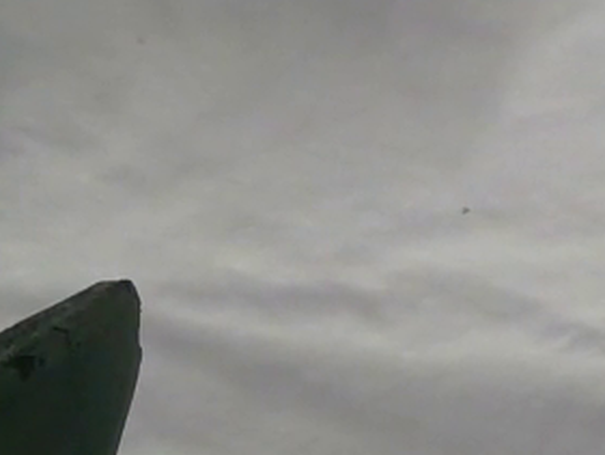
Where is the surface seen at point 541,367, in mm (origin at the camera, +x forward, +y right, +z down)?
(235, 62, 36)

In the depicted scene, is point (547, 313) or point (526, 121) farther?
point (547, 313)

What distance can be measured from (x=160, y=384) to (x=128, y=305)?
2.69 inches

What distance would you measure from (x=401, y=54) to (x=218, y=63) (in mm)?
38

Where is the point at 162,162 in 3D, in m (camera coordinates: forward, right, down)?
(0.192, -0.028, -0.013)

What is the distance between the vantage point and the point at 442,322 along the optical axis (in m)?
0.223

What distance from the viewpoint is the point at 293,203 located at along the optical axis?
0.201m

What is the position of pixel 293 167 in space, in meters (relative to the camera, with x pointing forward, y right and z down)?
(0.198, -0.001, -0.013)

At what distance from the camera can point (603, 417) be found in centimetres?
24.7

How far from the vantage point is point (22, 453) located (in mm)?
114

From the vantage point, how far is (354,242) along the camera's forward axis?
0.208 m

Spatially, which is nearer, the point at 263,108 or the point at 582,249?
the point at 263,108

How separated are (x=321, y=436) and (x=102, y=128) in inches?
3.71

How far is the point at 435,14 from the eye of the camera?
7.42 inches

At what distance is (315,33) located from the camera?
0.610 ft

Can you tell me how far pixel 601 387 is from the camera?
24.2 centimetres

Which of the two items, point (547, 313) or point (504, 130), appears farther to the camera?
point (547, 313)

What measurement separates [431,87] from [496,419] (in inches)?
3.69

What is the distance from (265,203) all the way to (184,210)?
1.7 centimetres

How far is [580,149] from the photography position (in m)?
0.209
